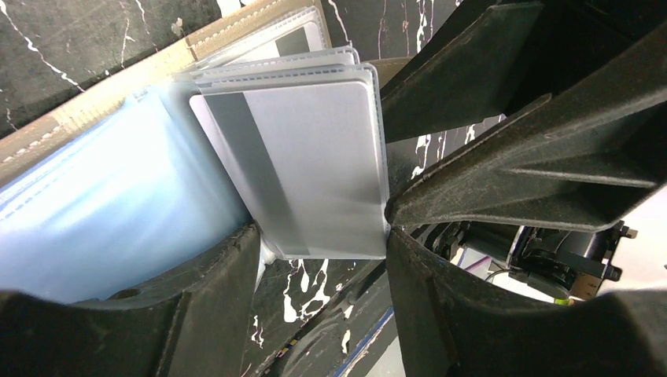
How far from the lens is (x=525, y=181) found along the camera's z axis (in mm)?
111

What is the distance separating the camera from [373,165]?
107 millimetres

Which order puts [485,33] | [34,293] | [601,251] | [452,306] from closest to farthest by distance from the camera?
1. [452,306]
2. [34,293]
3. [485,33]
4. [601,251]

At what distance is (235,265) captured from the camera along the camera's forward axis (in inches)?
4.16

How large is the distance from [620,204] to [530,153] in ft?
0.150

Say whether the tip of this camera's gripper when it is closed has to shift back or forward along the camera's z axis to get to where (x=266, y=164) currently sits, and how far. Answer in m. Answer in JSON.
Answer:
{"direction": "back", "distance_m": 0.032}

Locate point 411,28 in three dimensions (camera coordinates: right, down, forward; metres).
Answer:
(0.050, -0.097, 0.200)

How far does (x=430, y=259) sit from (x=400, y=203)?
1.9cm

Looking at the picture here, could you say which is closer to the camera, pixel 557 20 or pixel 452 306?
pixel 452 306

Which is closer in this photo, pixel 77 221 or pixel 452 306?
pixel 452 306

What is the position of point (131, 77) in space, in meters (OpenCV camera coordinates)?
(-0.057, -0.033, 0.098)

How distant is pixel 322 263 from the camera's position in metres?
0.213

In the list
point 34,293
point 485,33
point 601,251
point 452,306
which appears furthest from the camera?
point 601,251

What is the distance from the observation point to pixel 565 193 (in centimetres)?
12.4

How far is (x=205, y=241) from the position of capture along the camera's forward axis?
13.2 cm

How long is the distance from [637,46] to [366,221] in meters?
0.090

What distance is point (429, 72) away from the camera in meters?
0.119

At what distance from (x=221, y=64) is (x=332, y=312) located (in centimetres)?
20.0

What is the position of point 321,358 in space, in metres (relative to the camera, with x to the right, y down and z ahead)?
(-0.005, 0.131, 0.265)

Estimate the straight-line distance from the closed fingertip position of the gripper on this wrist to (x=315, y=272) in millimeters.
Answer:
68

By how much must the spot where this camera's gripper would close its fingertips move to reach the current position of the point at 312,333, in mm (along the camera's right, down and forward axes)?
(-8, 84, 94)

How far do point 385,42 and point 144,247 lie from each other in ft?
0.506

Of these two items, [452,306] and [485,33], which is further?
[485,33]

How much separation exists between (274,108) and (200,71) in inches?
1.08

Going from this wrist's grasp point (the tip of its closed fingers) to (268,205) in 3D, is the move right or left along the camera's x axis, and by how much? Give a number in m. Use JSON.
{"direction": "left", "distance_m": 0.021}

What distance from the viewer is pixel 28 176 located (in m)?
0.085

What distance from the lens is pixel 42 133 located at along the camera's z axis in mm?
87
